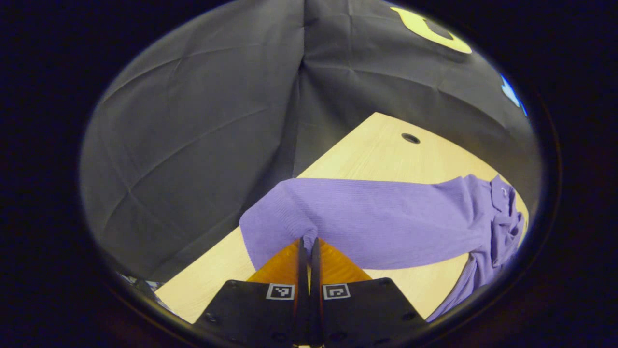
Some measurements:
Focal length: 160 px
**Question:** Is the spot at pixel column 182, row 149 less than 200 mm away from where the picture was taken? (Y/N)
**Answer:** N

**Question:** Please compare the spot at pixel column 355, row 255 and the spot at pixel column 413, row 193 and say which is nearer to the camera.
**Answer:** spot at pixel column 355, row 255

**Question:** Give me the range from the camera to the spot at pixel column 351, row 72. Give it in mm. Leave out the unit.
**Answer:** 505

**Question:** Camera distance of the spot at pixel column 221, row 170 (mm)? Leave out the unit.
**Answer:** 530

